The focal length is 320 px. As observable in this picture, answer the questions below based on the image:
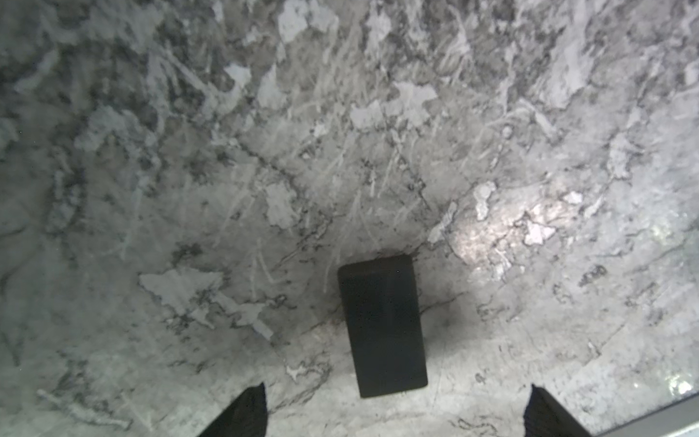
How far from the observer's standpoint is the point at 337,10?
0.292 ft

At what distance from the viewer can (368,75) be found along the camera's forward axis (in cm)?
9.3

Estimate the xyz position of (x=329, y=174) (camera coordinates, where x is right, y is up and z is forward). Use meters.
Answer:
(-0.005, 0.013, 0.101)

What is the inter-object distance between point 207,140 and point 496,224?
0.09m

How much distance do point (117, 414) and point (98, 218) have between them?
0.07 meters

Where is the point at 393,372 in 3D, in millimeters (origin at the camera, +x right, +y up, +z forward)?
(15, -49, 108)

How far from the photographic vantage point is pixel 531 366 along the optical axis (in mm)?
116

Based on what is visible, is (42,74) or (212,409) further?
(212,409)

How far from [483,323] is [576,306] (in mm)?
35

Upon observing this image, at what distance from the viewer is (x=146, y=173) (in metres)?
0.10

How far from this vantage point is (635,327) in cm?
11.1

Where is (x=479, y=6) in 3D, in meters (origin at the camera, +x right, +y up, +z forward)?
(0.037, 0.055, 0.087)

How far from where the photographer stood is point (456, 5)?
87 millimetres

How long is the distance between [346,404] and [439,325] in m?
0.05

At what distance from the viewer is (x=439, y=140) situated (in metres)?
0.10

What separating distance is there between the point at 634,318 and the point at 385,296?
0.10 m

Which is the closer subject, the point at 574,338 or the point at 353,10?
the point at 353,10

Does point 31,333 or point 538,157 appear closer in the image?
point 538,157

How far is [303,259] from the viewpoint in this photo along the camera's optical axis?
10.8 cm

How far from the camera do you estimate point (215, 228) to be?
0.11m
